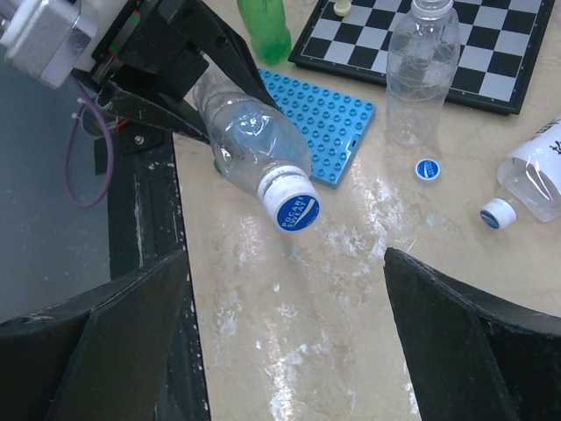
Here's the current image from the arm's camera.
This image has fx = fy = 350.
Q: Is the blue baseplate at x=331, y=118 at a distance of less than 60 cm from the tips of the gripper fingers?
A: yes
Q: In the direction the gripper is pointing, how far off is the green bottle at x=264, y=17 (centimeters)?
A: 41.1 cm
Q: The labelled bottle at x=529, y=174: still ahead of the fingertips after they advance 40 cm in the direction they face?
A: no
Q: For the labelled bottle at x=529, y=174, what's the left/right correction for the gripper (centimeters)?
A: 25.0 cm right
Q: Horizontal alignment with the green bottle at x=264, y=17 requires moving which way, left or right?
A: left
